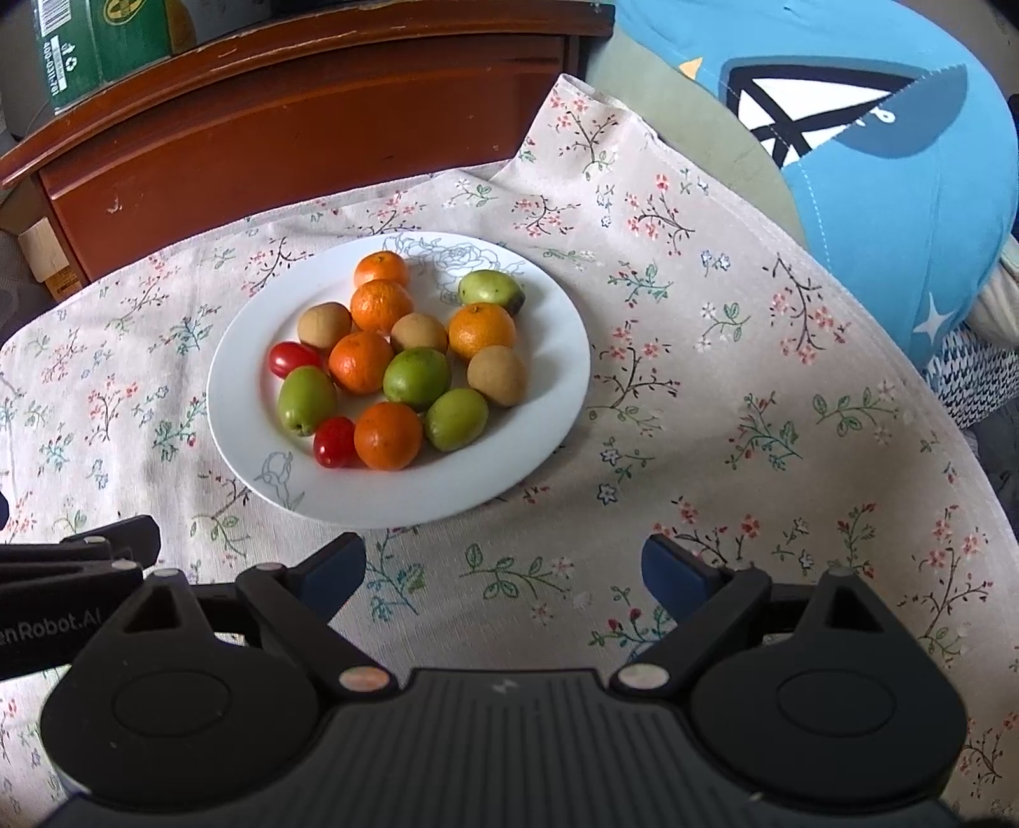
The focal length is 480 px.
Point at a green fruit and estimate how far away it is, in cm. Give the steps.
Location: (458, 418)
Endpoints: (431, 444), (481, 394)
Span in pixels = sqrt((481 - 431)^2 + (444 - 394)^2) = 71 px
Physical span: about 3.0 cm
Depth = focal length * physical span / span in pixels = 480 * 3.0 / 71 = 20.3 cm
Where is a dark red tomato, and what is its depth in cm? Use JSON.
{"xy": [334, 438], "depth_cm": 19.5}
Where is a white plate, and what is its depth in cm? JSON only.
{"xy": [274, 461], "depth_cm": 19.7}
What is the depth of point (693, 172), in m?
0.221
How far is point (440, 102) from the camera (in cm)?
29.0
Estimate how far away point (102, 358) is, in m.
0.249
